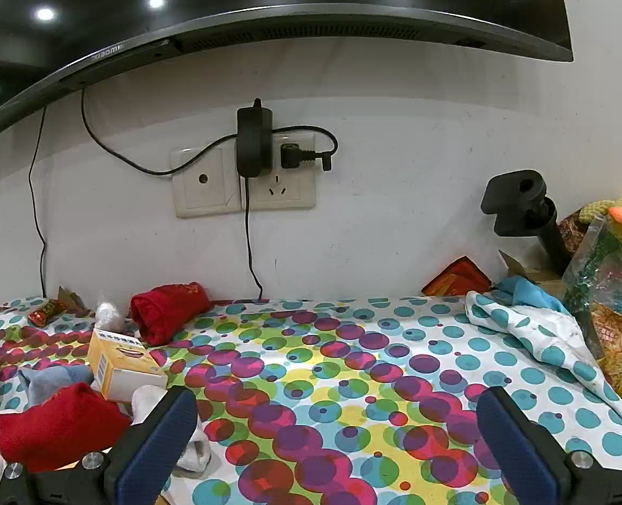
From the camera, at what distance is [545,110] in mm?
327

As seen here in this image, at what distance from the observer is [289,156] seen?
0.344m

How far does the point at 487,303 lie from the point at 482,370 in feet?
0.284

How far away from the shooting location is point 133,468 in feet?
0.201

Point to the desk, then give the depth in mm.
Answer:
(338, 412), 221 mm

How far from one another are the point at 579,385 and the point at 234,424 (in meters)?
0.293

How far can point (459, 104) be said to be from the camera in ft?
1.102

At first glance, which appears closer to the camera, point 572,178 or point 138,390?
point 138,390

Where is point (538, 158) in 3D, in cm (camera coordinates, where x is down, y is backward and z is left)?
(-13.3, -34.7, -29.1)

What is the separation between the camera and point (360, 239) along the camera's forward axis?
38.8 centimetres

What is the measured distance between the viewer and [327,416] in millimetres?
218

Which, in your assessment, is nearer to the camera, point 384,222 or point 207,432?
point 207,432

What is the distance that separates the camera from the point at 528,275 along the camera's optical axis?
1.184 ft

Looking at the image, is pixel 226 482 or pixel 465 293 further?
pixel 465 293

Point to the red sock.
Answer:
[58, 428]

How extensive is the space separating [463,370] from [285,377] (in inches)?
6.08

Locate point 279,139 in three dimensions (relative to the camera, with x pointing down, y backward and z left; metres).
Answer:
(-0.126, -0.352, 0.036)

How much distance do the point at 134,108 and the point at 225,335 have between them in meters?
0.301

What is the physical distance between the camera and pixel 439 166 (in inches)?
14.13
